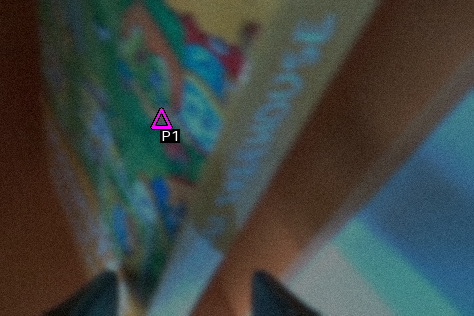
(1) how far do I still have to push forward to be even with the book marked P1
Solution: About 10 mm
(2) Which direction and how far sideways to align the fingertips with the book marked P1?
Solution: 5 mm left
